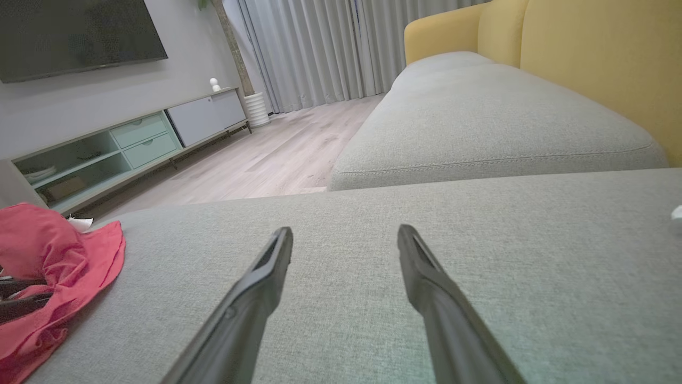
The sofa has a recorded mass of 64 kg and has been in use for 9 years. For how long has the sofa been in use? The sofa has been in use for 9 years.
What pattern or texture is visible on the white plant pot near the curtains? The white pot has a ribbed texture of horizontal bands.
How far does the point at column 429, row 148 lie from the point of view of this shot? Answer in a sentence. The camera depth at the point at column 429, row 148 is 18 inches.
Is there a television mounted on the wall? Yes, a television is mounted on the wall.
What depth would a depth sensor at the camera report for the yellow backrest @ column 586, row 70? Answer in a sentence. The yellow backrest @ column 586, row 70 is at a depth of 24 inches.
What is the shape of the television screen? Flat and rectangular
